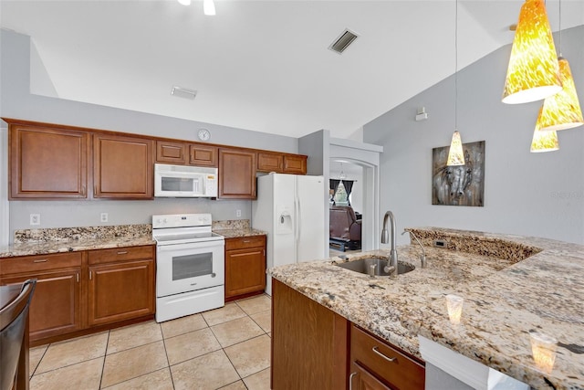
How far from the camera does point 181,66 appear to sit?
2793mm

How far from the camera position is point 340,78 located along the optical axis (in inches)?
138

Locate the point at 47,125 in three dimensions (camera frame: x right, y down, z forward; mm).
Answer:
(-2393, -680, 2395)

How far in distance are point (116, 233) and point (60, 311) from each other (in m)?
0.94

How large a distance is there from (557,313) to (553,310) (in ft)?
0.05

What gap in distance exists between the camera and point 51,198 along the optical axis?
2.46m

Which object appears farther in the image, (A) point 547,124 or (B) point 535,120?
(B) point 535,120

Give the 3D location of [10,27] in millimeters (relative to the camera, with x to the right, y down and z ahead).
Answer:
(-2618, -1553, 2271)

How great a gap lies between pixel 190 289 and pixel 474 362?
2.90m

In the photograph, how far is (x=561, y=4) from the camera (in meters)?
2.76

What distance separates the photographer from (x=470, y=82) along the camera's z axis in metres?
3.81

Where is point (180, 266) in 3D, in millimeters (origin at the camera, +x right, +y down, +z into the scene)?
(-1277, 813, 2789)

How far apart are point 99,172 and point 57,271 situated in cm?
103

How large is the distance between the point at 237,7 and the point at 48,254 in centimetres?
283

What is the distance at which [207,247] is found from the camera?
2945 millimetres

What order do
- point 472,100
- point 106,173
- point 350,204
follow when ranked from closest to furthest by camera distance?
point 106,173 < point 472,100 < point 350,204

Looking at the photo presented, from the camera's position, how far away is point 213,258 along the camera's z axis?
2.99m

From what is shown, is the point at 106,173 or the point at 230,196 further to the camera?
the point at 230,196

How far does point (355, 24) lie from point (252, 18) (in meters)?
1.13

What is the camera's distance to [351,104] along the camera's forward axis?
4.24 m

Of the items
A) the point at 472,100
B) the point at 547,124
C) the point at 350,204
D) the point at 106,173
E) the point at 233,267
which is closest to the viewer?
the point at 547,124

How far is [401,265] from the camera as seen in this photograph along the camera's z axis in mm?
1734
